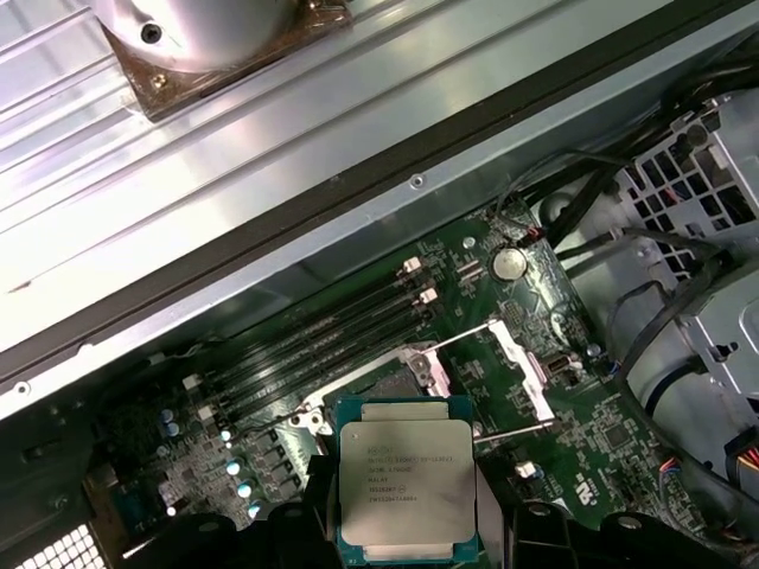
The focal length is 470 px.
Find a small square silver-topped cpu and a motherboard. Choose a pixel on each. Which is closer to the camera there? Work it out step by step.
Small square silver-topped cpu: pixel (407, 471), depth ~ 14.4 cm
Motherboard: pixel (472, 313), depth ~ 29.1 cm
Depths: 14.4 < 29.1
Answer: small square silver-topped cpu
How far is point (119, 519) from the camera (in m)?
0.268
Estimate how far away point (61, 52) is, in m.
0.320
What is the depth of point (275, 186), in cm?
31.1
